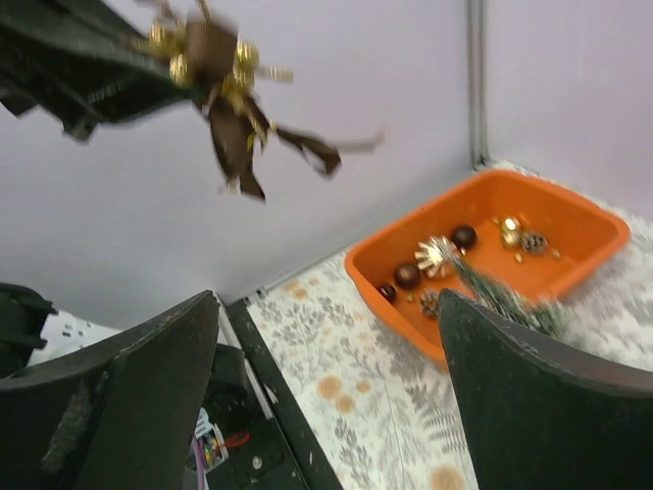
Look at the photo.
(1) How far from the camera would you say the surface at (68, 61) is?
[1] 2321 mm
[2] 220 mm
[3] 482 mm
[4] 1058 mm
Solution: 2
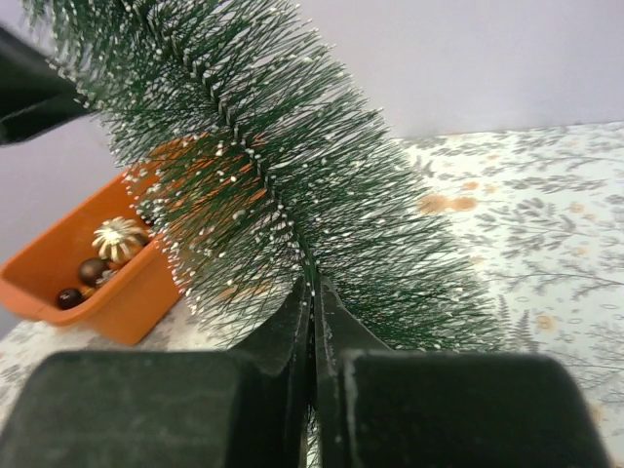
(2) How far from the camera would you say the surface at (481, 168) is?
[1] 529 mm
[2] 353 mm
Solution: 1
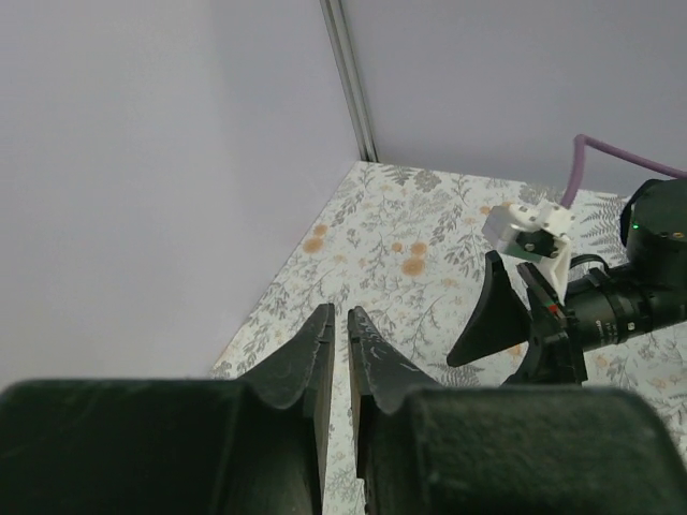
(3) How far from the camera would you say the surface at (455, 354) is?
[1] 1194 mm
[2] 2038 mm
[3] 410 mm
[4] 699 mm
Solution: 3
